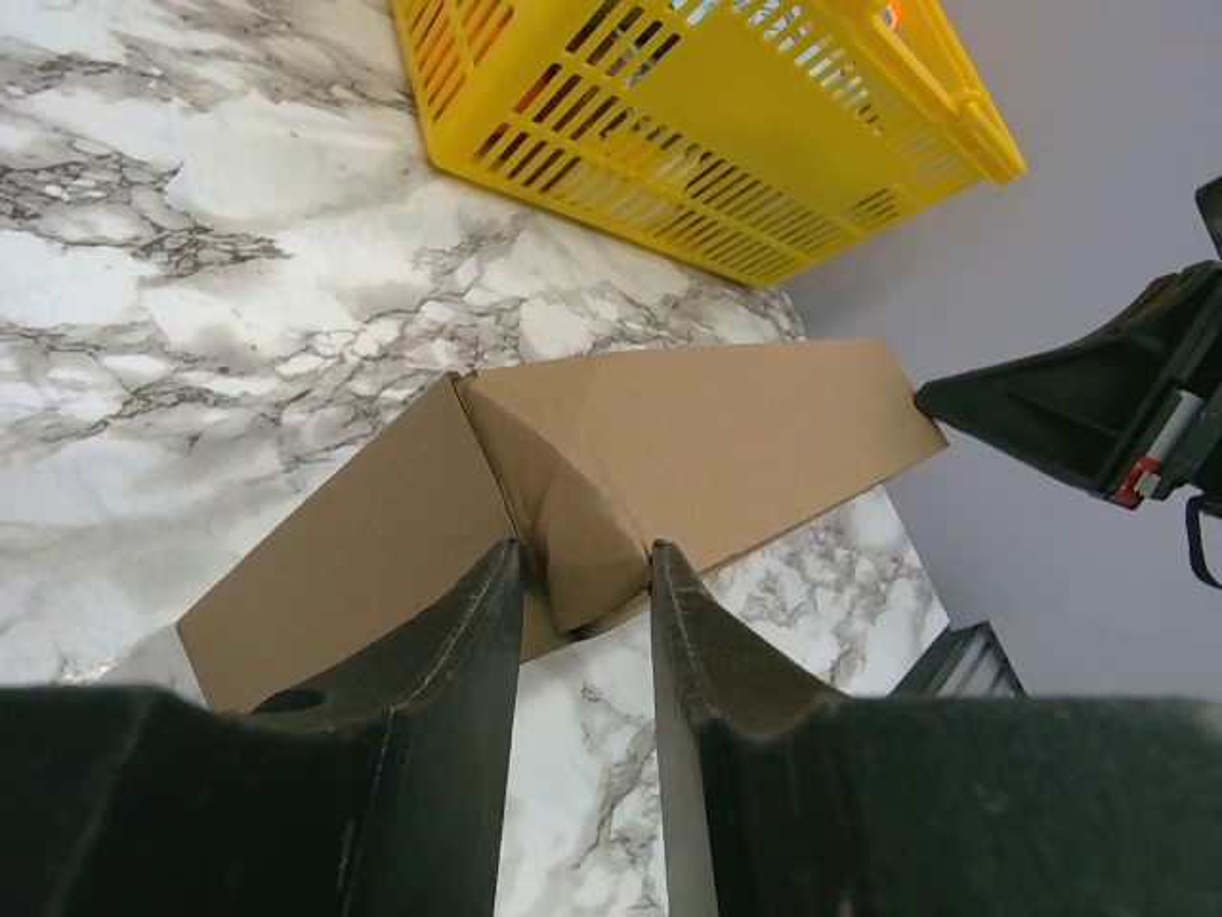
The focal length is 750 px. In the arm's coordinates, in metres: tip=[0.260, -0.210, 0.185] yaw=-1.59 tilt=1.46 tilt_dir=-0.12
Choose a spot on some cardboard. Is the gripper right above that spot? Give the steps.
Cardboard: pixel (711, 449)
Going straight down, the gripper lands at: (584, 561)
Gap right in the picture ≈ 0.035 m
Gap up in the picture ≈ 0.040 m
Picture right, in the arm's axes = (cos(yaw), sin(yaw)) = (cos(-1.59), sin(-1.59)) = (-0.019, -1.000)
Picture up, in the arm's axes = (-sin(yaw), cos(yaw)) = (1.000, -0.019)
Move = gap right * picture right + gap up * picture up = 0.035 * (-0.019, -1.000) + 0.040 * (1.000, -0.019) = (0.039, -0.036) m
New position = tip + move = (0.260, -0.210) + (0.039, -0.036) = (0.299, -0.246) m
Distance to move = sqrt(0.039^2 + (-0.036)^2) = 0.053 m
Lined up (within 0.02 m)? 0.053 >= 0.02, so no
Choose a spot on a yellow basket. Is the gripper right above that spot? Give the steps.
Yellow basket: pixel (745, 138)
Going straight down, the gripper lands at: (584, 561)
Gap right in the picture ≈ 0.179 m
Gap up in the picture ≈ 0.376 m
Picture right, in the arm's axes = (cos(yaw), sin(yaw)) = (cos(-1.59), sin(-1.59)) = (-0.019, -1.000)
Picture up, in the arm's axes = (-sin(yaw), cos(yaw)) = (1.000, -0.019)
Move = gap right * picture right + gap up * picture up = 0.179 * (-0.019, -1.000) + 0.376 * (1.000, -0.019) = (0.373, -0.186) m
New position = tip + move = (0.260, -0.210) + (0.373, -0.186) = (0.633, -0.396) m
Distance to move = sqrt(0.373^2 + (-0.186)^2) = 0.417 m
Lined up (within 0.02 m)? 0.417 >= 0.02, so no
